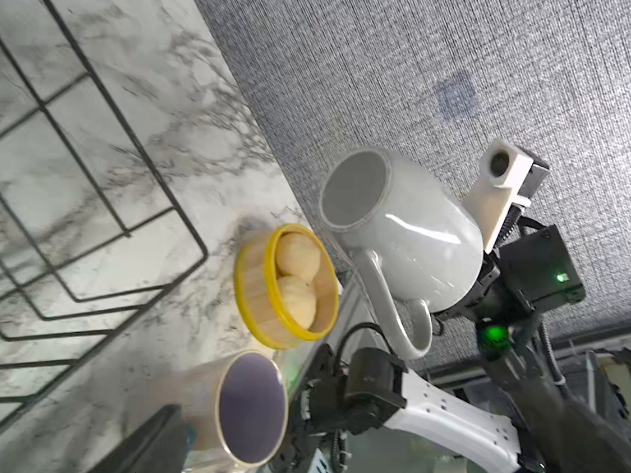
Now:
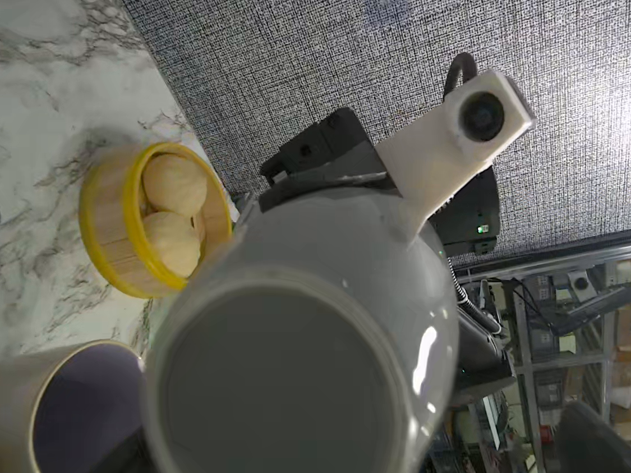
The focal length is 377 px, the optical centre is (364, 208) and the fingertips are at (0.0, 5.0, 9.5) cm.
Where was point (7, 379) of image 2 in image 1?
[198, 372]
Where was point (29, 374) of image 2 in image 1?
[213, 367]
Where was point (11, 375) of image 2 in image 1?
[200, 373]
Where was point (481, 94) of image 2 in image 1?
[497, 149]
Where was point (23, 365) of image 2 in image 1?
[207, 366]
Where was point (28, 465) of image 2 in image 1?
[215, 434]
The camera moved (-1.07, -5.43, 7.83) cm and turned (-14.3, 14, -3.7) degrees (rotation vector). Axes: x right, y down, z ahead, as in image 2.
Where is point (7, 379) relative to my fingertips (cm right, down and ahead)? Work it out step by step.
In image 1: (198, 372)
Lens distortion: small
Without the rotation = (198, 372) rotated by (14.3, -14, 3.7) degrees = (82, 270)
Shift in y = 270 - 379 = -109 px
Pixels from centre = 270 - 208 = 62 px
Depth = (focal length * move down - pixels from centre * move ahead) / shift = (377 * (-5.43) - 62 * 7.83) / (-109) = (-2047.11 - 485.46) / (-109) = -2532.57 / (-109) = 23.2 cm
Right of the camera: about -22.2 cm
Down from the camera: about 9.9 cm
Offset = (right, down, depth) - fingertips = (-22.2, 9.9, 23.2) - (0.0, 5.0, 9.5) = (-22.2, 4.9, 13.7) cm
Between the fingers? no
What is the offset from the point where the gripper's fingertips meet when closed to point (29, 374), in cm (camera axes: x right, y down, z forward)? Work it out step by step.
In image 1: (213, 367)
Lens distortion: small
Without the rotation = (213, 367) rotated by (14.3, -14, 3.7) degrees = (100, 265)
Shift in y = 265 - 374 = -109 px
Pixels from centre = 265 - 208 = 57 px
Depth = (focal length * move down - pixels from centre * move ahead) / shift = (377 * (-5.43) - 57 * 7.83) / (-109) = (-2047.11 - 446.31) / (-109) = -2493.42 / (-109) = 22.9 cm
Right of the camera: about -20.5 cm
Down from the camera: about 9.5 cm
Offset = (right, down, depth) - fingertips = (-20.5, 9.5, 22.9) - (0.0, 5.0, 9.5) = (-20.5, 4.5, 13.4) cm
Between the fingers? no
